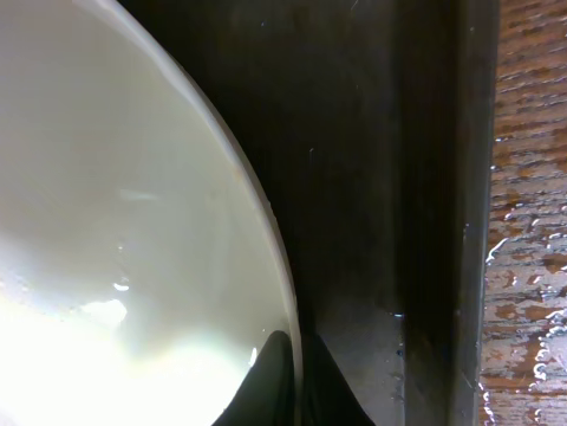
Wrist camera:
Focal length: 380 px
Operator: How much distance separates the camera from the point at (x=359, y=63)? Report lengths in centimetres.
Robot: 7.9 centimetres
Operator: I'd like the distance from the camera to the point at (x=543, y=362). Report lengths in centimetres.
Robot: 8.6 centimetres
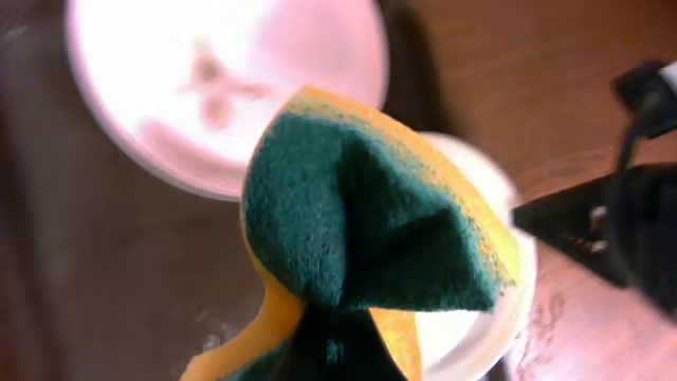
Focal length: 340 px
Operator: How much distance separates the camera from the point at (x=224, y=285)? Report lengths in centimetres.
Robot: 22.3 centimetres
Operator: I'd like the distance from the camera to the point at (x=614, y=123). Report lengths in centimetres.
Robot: 38.1 centimetres
